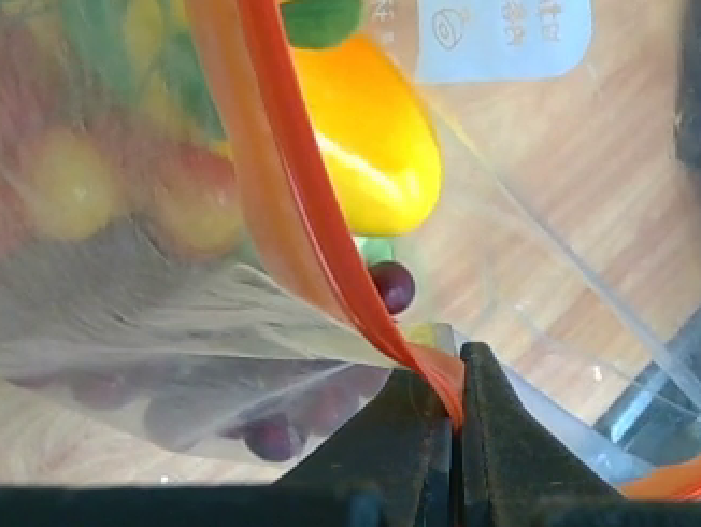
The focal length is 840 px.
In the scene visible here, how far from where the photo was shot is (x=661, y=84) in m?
0.518

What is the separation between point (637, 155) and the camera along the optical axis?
19.80 inches

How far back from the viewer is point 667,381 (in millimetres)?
516

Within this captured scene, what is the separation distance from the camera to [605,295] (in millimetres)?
485

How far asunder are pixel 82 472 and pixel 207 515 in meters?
0.311

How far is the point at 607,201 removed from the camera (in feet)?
1.598

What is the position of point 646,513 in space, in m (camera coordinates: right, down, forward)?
(0.012, 0.010, 0.034)

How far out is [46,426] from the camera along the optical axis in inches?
12.56

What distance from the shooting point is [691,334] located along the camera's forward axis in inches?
20.96

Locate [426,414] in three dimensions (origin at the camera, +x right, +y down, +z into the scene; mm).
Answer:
(10, 18, 104)

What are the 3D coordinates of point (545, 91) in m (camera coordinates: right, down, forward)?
(0.109, -0.096, 0.458)

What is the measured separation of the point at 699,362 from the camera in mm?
535

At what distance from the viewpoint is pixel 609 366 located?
48.7 centimetres
